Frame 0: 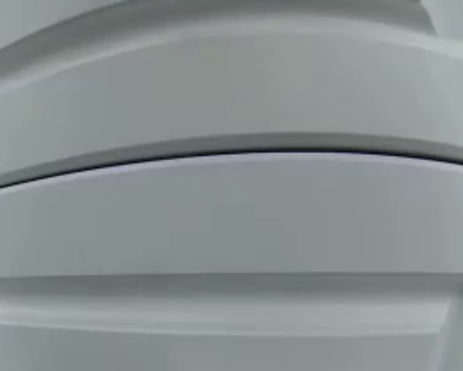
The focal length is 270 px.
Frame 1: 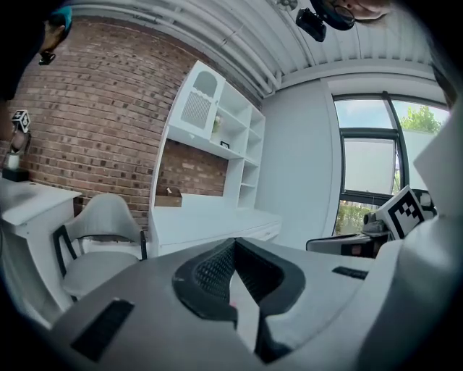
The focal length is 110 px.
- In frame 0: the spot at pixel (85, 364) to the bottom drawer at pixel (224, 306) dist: 3.2in.
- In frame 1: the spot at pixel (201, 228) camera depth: 18.5in.
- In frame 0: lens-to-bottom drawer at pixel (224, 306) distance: 4.2in.
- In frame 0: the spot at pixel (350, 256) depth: 4.1in.
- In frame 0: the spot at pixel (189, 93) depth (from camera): 4.3in.
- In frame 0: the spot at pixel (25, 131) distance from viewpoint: 4.3in.
